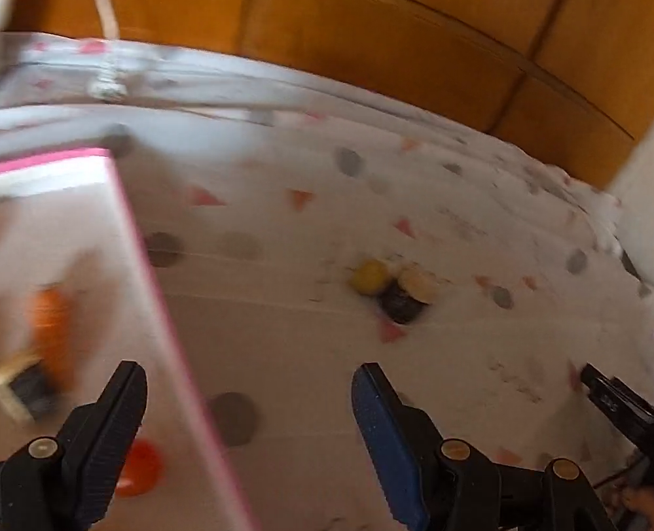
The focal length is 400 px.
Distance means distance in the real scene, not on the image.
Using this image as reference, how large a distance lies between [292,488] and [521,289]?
1.036 ft

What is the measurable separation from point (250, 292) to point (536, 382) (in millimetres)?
260

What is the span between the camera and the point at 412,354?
0.278m

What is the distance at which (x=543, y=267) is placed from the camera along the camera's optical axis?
0.437 m

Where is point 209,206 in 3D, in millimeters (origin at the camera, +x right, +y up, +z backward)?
(-87, 44, -291)

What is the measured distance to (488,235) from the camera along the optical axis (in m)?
0.431

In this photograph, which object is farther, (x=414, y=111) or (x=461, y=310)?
(x=414, y=111)

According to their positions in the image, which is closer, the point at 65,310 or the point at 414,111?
the point at 65,310

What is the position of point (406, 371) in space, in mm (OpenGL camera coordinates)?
(56, -72, -267)

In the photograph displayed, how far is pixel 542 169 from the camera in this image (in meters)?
0.583

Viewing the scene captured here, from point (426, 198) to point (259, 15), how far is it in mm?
283

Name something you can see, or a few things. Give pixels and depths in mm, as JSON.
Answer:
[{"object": "shallow rectangular tray", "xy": [186, 395], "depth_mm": 173}]

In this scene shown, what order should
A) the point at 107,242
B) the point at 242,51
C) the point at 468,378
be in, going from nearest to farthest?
the point at 107,242
the point at 468,378
the point at 242,51

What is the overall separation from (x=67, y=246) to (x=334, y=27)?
389 mm

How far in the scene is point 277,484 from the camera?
0.184 metres

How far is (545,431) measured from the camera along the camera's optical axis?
27.9 centimetres

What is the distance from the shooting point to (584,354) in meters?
0.371

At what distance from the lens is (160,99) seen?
361 millimetres
